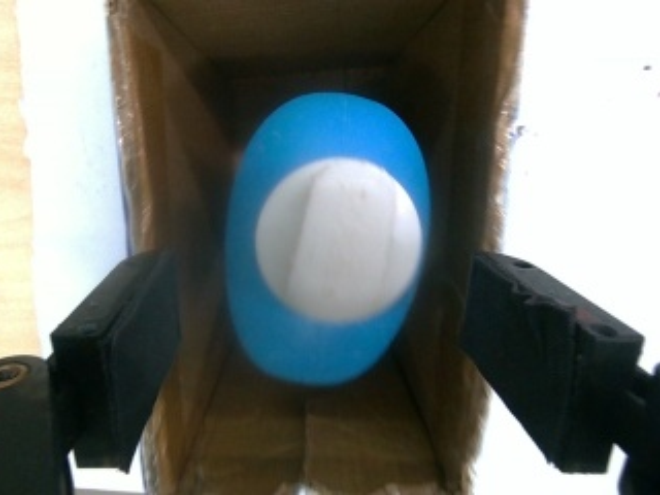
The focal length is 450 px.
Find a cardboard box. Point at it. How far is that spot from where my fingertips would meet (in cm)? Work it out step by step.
Where the fingertips would meet: pixel (315, 277), depth ≈ 11.4 cm
Cardboard box: pixel (225, 446), depth ≈ 14.8 cm
Ahead = object depth − fingertip depth = 14.8 − 11.4 = 3.4 cm
Right of the fingertips ≈ -2.7 cm
Down from the fingertips ≈ 5.8 cm
Straight-line distance = √(ahead² + right² + down²) = √(3.4² + (-2.7)² + 5.8²) = 7.2 cm
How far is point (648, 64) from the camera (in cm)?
25.4
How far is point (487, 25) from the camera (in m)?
0.116
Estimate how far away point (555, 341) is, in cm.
7.0
